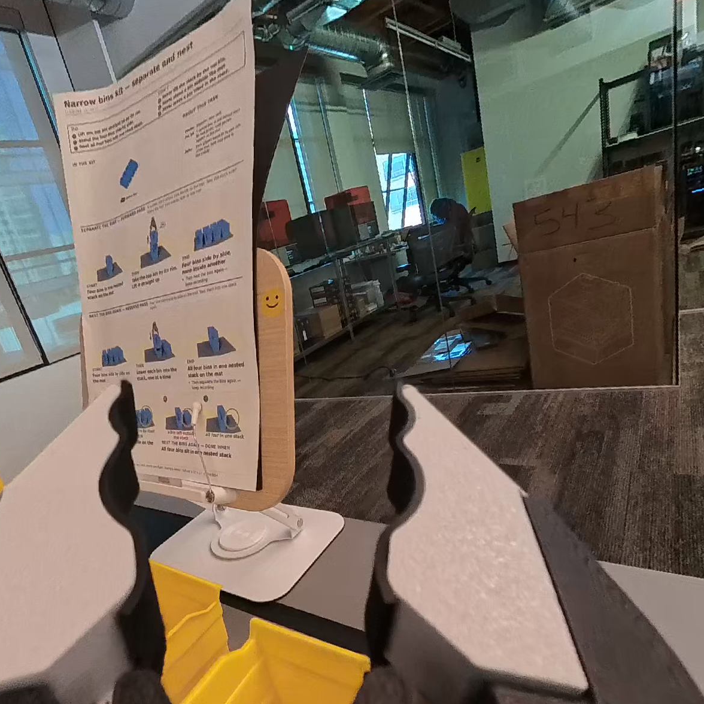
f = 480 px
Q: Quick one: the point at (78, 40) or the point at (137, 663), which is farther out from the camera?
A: The point at (78, 40).
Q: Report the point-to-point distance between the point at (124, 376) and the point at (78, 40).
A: ~367.6 cm.
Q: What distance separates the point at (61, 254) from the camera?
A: ~317.9 cm.
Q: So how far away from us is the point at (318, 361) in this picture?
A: ~455.5 cm.
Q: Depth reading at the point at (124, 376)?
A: ~51.6 cm.
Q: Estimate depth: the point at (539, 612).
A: ~6.9 cm.
